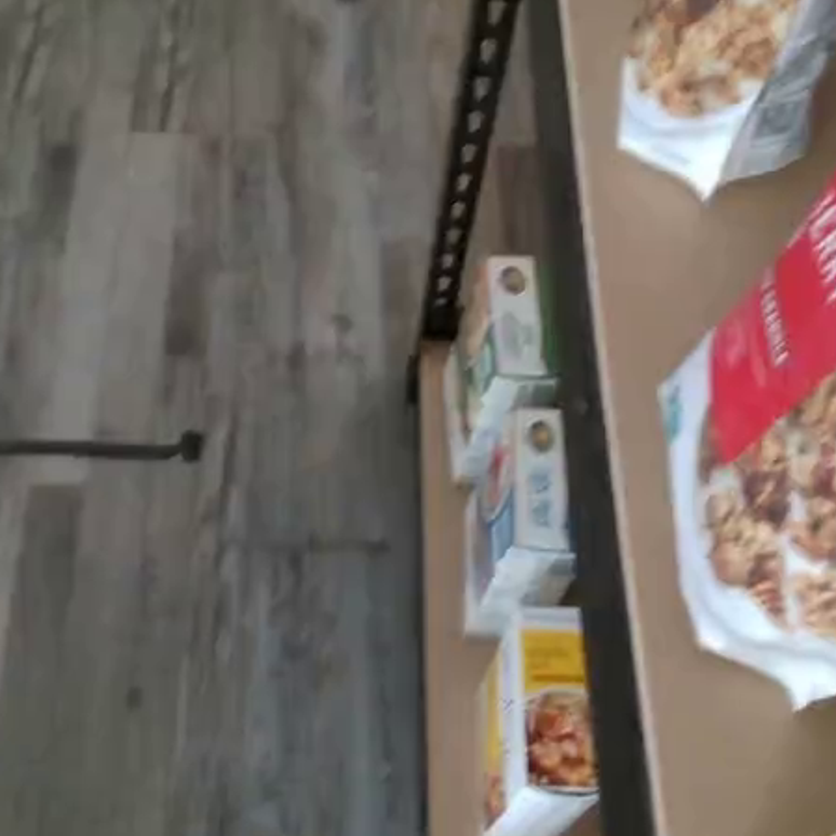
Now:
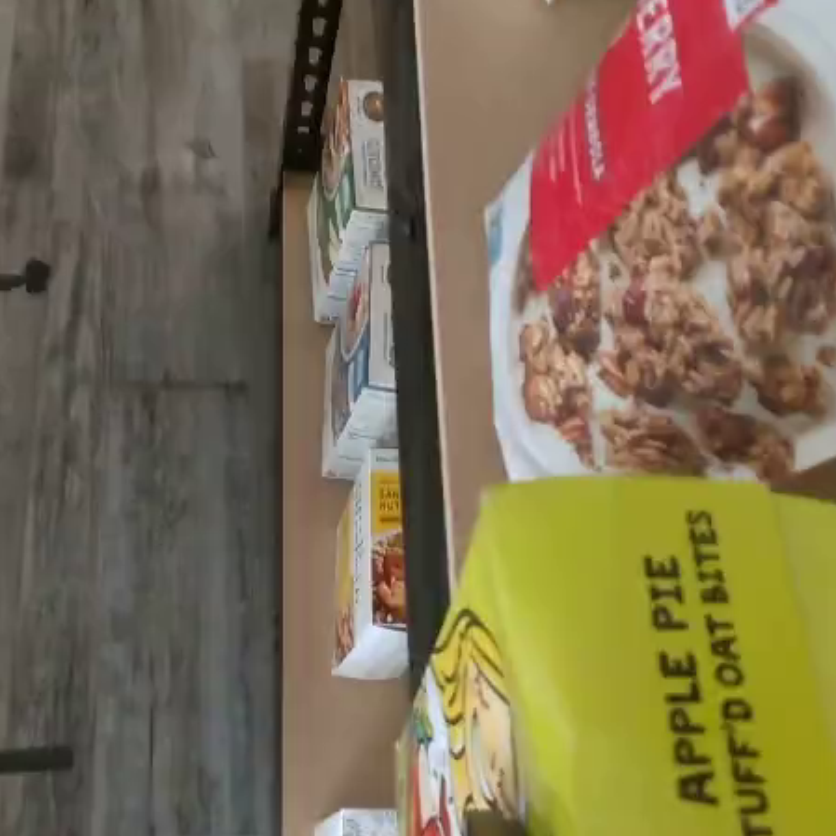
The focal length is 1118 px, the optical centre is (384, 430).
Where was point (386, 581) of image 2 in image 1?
[539, 741]
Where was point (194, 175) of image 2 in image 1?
[336, 348]
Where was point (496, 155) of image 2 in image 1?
[665, 339]
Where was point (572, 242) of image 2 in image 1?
[757, 422]
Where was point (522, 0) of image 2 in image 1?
[679, 201]
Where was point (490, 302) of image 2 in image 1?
[672, 473]
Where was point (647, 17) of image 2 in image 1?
[821, 227]
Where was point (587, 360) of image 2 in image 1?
[777, 528]
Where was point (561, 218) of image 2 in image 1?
[743, 400]
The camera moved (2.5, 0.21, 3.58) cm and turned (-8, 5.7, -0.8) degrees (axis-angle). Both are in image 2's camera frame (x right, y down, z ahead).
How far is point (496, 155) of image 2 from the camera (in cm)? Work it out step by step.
Same point in image 1: (665, 339)
Lens distortion: small
Corrected for the turn = (665, 339) rotated by (8, -5.7, 0.8) degrees = (556, 186)
Disparity in x = 556 − 496 = 60 px
Pixels from centre = 556 − 384 = 172 px
Depth = (focal length × move right − pixels from centre × move ahead) ÷ disparity = (1118 × 2.5 − 172 × 3.58) ÷ 60 = (2795 − 615.76) ÷ 60 = 2179.24 ÷ 60 = 36.3 cm
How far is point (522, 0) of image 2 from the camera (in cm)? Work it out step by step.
Same point in image 1: (679, 201)
Lens distortion: small
Corrected for the turn = (679, 201) rotated by (8, -5.7, 0.8) degrees = (576, 43)
Disparity in x = 576 − 522 = 54 px
Pixels from centre = 576 − 384 = 192 px
Depth = (focal length × move right − pixels from centre × move ahead) ÷ disparity = (1118 × 2.5 − 192 × 3.58) ÷ 54 = (2795 − 687.36) ÷ 54 = 2107.64 ÷ 54 = 39.0 cm
